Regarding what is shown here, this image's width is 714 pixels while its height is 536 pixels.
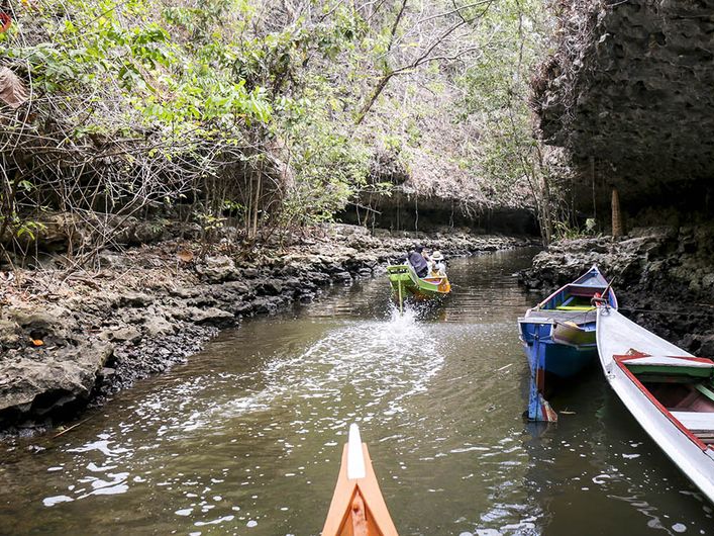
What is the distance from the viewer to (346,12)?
1064 centimetres

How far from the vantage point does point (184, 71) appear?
8.44 m

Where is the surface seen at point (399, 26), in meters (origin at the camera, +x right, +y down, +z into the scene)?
(1.34, -7.41, 15.44)

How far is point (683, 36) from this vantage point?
15.4 feet

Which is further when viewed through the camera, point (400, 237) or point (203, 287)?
point (400, 237)

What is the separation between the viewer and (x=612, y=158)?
31.8ft

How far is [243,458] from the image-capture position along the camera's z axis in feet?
15.9

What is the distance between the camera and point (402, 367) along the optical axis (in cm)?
766

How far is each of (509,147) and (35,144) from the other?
1435cm

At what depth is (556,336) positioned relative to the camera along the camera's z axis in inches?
239

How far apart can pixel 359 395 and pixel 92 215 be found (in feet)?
17.4

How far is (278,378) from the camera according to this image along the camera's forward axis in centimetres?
731

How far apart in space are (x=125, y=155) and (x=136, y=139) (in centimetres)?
46

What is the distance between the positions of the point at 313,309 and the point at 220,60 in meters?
6.31

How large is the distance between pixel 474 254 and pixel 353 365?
2461 centimetres

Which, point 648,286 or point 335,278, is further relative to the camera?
point 335,278

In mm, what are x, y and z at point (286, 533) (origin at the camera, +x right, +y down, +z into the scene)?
(-489, 1879, 3633)

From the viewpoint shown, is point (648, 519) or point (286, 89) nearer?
point (648, 519)

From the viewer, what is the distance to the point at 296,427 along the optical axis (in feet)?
18.3

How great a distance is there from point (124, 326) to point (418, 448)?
5.45 m

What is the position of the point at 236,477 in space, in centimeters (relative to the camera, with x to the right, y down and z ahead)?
(-103, 182, 449)

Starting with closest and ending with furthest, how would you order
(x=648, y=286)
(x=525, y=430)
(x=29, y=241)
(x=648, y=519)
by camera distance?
(x=648, y=519)
(x=525, y=430)
(x=29, y=241)
(x=648, y=286)

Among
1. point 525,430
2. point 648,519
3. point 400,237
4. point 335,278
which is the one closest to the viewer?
point 648,519
